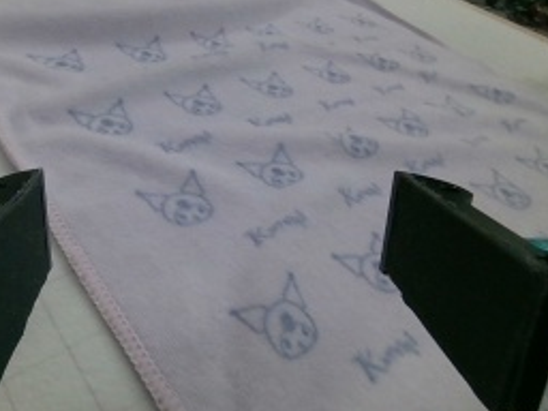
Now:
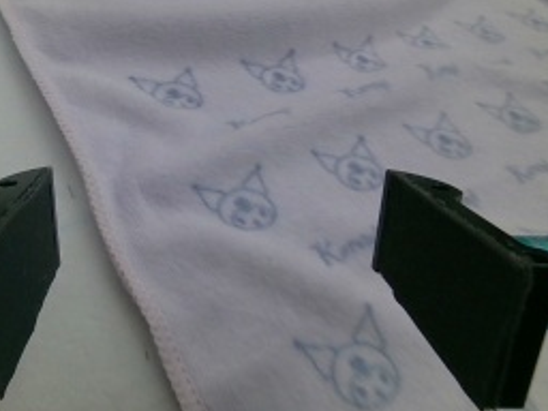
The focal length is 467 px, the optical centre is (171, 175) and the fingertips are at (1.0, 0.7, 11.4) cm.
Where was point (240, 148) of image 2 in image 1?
[108, 90]
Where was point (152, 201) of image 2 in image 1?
[37, 120]
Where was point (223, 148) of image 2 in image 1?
[94, 90]
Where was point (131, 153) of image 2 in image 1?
[24, 94]
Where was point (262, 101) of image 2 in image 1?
[130, 67]
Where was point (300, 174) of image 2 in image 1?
[153, 105]
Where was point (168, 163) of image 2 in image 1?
[51, 99]
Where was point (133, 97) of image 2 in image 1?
[29, 65]
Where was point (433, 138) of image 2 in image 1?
[263, 86]
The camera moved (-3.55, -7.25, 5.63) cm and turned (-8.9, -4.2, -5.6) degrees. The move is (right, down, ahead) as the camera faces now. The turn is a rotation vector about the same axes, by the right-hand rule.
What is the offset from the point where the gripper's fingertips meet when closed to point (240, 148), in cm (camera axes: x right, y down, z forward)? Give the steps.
In image 1: (108, 90)
Lens distortion: small
Without the rotation = (108, 90) rotated by (8.9, 4.2, 5.6) degrees = (153, 9)
Parallax in y = 9 - 148 = -139 px
Pixels from centre = 9 - 175 = -166 px
Depth = (focal length * move down - pixels from centre * move ahead) / parallax = (467 * (-7.25) - (-166) * 5.63) / (-139) = (-3385.75 - (-934.58)) / (-139) = -2451.17 / (-139) = 17.6 cm
Right of the camera = (x - centre x) * depth / focal length = (240 - 171) * 17.6 / 467 = 2.6 cm
Down from the camera = (y - centre y) * depth / focal length = (148 - 175) * 17.6 / 467 = -1.0 cm
From the fingertips = (right, down, depth) - fingertips = (2.6, -1.0, 17.6) - (1.0, 0.7, 11.4) = (1.6, -1.7, 6.2) cm
Between the fingers? no
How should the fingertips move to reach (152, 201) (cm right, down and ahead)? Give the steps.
In image 1: (37, 120)
Lens distortion: small
Without the rotation = (37, 120) rotated by (8.9, 4.2, 5.6) degrees = (79, 35)
Parallax in y = 35 - 201 = -166 px
Pixels from centre = 35 - 175 = -140 px
Depth = (focal length * move down - pixels from centre * move ahead) / parallax = (467 * (-7.25) - (-140) * 5.63) / (-166) = (-3385.75 - (-788.2)) / (-166) = -2597.55 / (-166) = 15.6 cm
Right of the camera = (x - centre x) * depth / focal length = (152 - 171) * 15.6 / 467 = -0.6 cm
Down from the camera = (y - centre y) * depth / focal length = (201 - 175) * 15.6 / 467 = 0.9 cm
From the fingertips = (right, down, depth) - fingertips = (-0.6, 0.9, 15.6) - (1.0, 0.7, 11.4) = (-1.6, 0.2, 4.2) cm
Between the fingers? no
